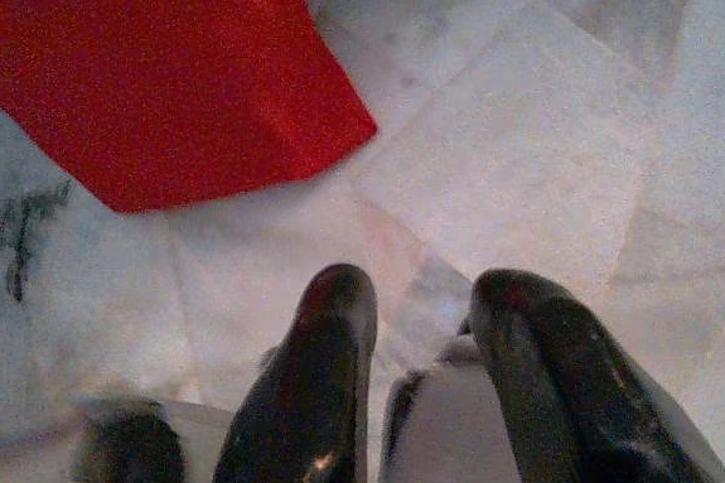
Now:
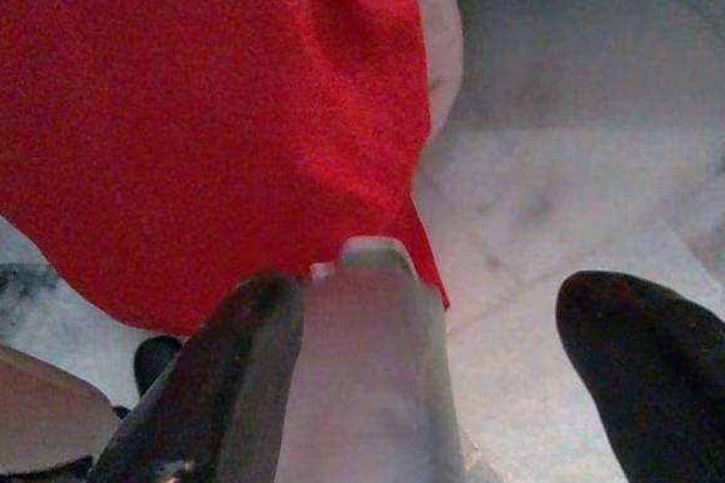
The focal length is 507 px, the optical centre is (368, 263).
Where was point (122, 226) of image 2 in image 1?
[66, 63]
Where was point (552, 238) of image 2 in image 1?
[454, 48]
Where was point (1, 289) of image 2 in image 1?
[27, 216]
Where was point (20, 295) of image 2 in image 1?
[42, 217]
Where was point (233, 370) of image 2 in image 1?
on the gripper
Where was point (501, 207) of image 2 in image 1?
[405, 34]
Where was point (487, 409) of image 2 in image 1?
[426, 207]
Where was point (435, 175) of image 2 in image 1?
[346, 23]
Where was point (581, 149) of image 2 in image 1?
out of view
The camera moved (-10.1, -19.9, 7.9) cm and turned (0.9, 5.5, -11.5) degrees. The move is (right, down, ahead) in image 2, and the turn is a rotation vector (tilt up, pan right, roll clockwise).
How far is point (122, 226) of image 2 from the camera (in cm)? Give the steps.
Match in image 1: (66, 63)
Lens distortion: small
Without the rotation = (66, 63) rotated by (-0.9, -5.5, 11.5) degrees = (48, -4)
Parallax in y = -4 − 226 = -230 px
Pixels from centre = -4 − 263 = -267 px
Depth = (focal length × move down − pixels from centre × move ahead) ÷ parallax = (507 × (-19.9) − (-267) × 7.9) ÷ (-230) = (-10089.3 − (-2109.3)) ÷ (-230) = -7980 ÷ (-230) = 34.7 cm
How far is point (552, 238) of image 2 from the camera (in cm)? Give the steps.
Match in image 1: (454, 48)
Lens distortion: small
Without the rotation = (454, 48) rotated by (-0.9, -5.5, 11.5) degrees = (444, 77)
Parallax in y = 77 − 238 = -161 px
Pixels from centre = 77 − 263 = -186 px
Depth = (focal length × move down − pixels from centre × move ahead) ÷ parallax = (507 × (-19.9) − (-186) × 7.9) ÷ (-161) = (-10089.3 − (-1469.4)) ÷ (-161) = -8619.9 ÷ (-161) = 53.5 cm
